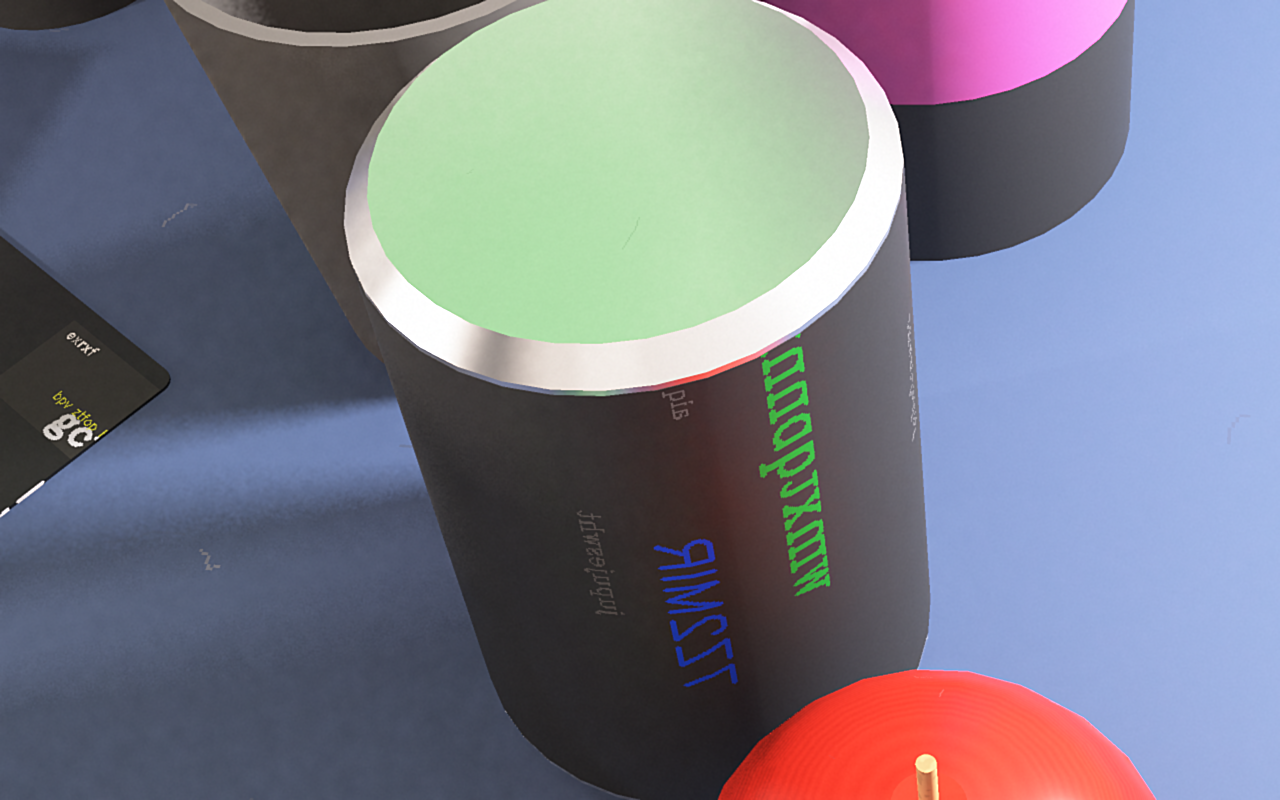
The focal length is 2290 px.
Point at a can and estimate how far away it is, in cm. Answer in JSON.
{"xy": [656, 371], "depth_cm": 27.7}
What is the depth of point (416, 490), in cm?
40.8
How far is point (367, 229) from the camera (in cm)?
29.6
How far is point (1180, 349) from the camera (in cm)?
40.5
